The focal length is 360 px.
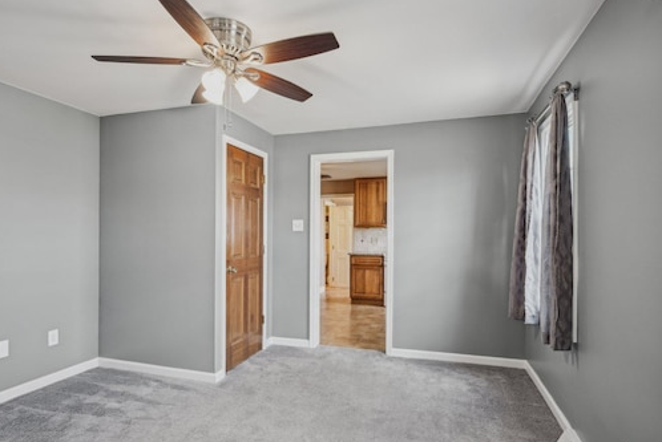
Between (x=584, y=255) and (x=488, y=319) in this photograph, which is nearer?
(x=584, y=255)

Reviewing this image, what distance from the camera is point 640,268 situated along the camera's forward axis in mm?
1509

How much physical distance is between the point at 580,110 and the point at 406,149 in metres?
1.83

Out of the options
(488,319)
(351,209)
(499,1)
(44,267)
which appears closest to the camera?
(499,1)

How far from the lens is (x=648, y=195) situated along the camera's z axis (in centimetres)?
146

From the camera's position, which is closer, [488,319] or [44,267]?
[44,267]

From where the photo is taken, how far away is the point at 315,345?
404cm

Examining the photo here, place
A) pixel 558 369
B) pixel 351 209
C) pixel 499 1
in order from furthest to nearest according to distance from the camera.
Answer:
pixel 351 209
pixel 558 369
pixel 499 1

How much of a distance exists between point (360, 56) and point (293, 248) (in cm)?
233

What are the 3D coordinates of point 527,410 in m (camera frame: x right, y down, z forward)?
(1.41, 1.37, 2.62)

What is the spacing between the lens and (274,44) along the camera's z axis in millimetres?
1673

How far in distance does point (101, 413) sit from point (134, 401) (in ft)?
0.76

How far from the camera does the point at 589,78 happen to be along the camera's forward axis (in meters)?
2.01

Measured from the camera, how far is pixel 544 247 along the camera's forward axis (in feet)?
7.73

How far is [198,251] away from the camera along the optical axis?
3.16 metres

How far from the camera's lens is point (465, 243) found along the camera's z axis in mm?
3636

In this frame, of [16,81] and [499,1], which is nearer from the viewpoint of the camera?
[499,1]

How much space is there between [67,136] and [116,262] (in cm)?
120

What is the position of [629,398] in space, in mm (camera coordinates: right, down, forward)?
(1274, 764, 1570)

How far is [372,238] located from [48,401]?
16.9 feet

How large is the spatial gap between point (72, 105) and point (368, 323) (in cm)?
425

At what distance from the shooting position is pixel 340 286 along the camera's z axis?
28.5 ft

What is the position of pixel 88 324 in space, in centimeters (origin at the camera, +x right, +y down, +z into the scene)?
(-229, 98, 335)
